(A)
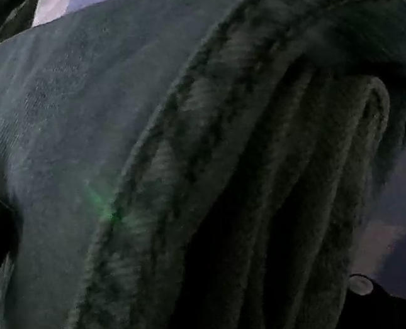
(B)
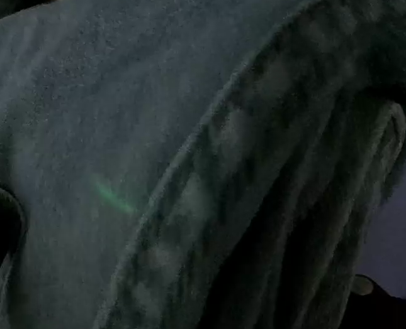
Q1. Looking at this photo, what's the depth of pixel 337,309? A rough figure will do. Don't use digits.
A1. eighty-two millimetres

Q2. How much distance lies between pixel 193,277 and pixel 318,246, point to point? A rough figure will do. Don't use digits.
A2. thirty-one millimetres

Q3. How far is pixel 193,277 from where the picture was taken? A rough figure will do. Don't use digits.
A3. seventy millimetres

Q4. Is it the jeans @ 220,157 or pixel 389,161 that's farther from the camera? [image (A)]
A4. pixel 389,161

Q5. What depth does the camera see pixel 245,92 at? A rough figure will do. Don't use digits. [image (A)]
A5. sixty-eight millimetres

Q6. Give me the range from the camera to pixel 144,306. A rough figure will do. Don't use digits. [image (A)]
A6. sixty-six millimetres

